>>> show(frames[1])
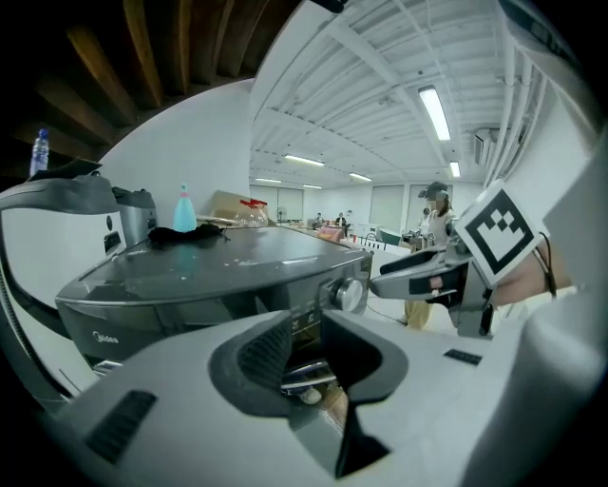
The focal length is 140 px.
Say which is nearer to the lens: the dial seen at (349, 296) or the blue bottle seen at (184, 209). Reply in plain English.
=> The dial, it seems.
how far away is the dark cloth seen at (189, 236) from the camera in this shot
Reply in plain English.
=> Looks like 14.3 inches.
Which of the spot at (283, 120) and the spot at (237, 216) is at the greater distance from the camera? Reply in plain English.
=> The spot at (283, 120) is more distant.
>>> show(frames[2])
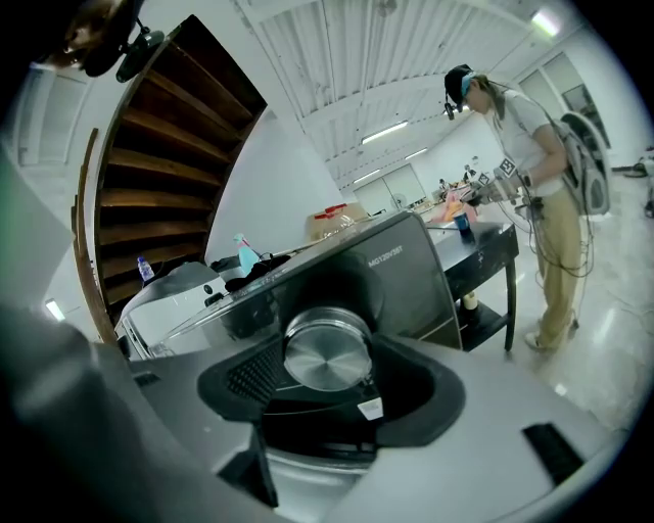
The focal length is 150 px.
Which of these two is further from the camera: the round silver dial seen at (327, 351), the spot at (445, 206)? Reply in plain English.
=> The spot at (445, 206) is deeper.
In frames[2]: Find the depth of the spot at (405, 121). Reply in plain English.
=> Around 98.3 inches.
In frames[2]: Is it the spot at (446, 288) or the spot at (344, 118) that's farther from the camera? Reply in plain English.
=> I'd go with the spot at (344, 118).
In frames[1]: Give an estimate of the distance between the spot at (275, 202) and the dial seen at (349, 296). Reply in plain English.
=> About 243.5 inches apart.
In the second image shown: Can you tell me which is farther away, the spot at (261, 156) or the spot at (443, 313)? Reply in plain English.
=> The spot at (261, 156) is more distant.
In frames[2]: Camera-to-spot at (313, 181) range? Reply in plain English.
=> I'd say 61.4 inches.
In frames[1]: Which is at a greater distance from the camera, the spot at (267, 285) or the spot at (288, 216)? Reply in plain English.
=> The spot at (288, 216) is farther.
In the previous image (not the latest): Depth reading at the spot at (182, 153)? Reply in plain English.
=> Around 38.3 inches.
